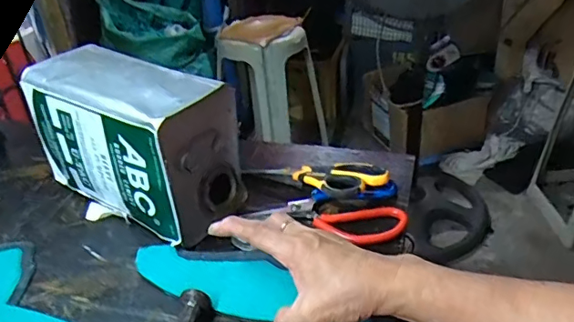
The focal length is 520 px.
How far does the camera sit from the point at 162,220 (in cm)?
53.1

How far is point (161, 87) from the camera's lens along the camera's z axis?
51.0 cm

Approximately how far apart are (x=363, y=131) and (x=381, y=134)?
0.132 meters

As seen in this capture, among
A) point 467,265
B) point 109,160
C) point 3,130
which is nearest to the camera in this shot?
point 109,160

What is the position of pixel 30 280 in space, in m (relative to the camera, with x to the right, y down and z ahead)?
(-0.259, 0.121, 0.523)

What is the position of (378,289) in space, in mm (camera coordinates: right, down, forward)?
(68, 95, 384)

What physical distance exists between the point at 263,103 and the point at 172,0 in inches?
32.49

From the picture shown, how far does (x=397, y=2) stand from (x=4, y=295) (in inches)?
48.00

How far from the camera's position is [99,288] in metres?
0.507

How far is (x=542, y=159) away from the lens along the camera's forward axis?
1.767 meters

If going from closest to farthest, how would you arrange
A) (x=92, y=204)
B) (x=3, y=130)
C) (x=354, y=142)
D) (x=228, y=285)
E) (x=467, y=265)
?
(x=228, y=285)
(x=92, y=204)
(x=3, y=130)
(x=467, y=265)
(x=354, y=142)

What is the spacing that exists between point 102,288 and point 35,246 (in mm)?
115

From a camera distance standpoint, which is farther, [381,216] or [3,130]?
[3,130]

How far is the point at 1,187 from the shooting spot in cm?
68.4

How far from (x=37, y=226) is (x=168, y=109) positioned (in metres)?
0.244

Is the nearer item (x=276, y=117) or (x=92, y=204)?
(x=92, y=204)

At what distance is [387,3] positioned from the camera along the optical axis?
143.7 cm

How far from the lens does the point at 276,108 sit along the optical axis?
5.647ft

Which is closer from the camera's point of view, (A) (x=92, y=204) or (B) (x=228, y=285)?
(B) (x=228, y=285)

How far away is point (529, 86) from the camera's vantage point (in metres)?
1.782

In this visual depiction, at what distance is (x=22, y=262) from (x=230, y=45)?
3.914 ft

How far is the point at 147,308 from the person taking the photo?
1.571 feet

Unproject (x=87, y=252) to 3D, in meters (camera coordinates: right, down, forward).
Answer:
(-0.212, 0.098, 0.553)
